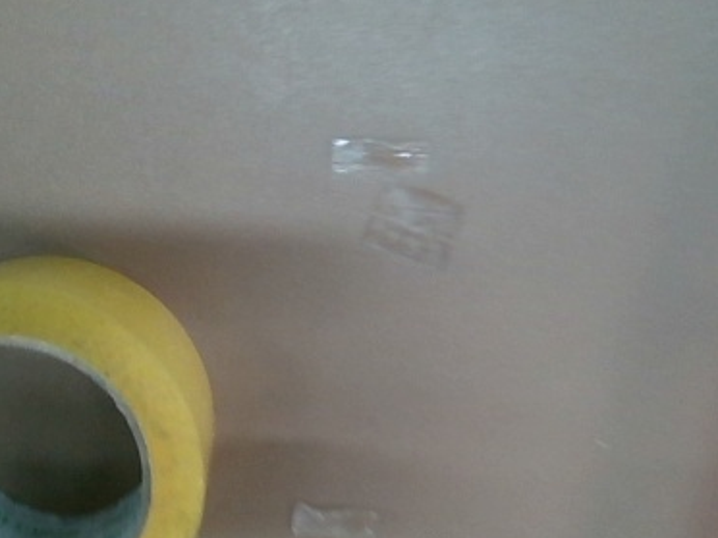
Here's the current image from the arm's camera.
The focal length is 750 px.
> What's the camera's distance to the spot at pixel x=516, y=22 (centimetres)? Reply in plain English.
Roughly 24.4 cm.
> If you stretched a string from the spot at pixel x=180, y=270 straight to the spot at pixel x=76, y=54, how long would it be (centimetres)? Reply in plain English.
About 7.3 cm apart.
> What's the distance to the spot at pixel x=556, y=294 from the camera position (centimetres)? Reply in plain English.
26.1 cm, roughly.
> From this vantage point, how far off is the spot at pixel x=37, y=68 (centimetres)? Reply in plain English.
I'd say 22.8 cm.
